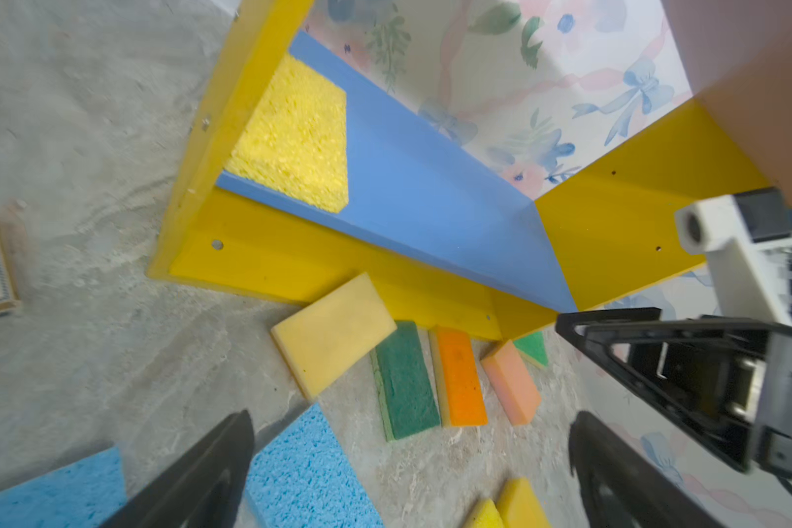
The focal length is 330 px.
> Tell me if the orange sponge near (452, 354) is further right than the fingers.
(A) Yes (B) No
A
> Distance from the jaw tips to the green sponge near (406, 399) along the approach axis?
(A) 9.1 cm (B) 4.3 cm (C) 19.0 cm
C
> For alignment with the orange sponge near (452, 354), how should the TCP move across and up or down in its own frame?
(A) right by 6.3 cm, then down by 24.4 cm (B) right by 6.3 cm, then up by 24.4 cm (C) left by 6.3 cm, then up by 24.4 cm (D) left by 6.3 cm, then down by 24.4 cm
A
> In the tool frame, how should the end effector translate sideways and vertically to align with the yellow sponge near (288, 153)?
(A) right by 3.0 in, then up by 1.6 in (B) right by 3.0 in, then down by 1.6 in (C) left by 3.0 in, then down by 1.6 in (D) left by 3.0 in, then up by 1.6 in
D
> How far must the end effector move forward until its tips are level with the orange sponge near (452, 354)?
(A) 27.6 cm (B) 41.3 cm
A
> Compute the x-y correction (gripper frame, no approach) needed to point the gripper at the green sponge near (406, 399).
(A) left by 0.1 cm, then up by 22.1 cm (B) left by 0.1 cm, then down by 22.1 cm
B
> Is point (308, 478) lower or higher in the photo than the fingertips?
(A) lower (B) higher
A
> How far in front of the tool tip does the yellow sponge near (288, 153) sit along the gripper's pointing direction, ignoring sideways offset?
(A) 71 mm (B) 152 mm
B
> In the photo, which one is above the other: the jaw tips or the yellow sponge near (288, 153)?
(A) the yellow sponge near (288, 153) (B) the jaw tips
A
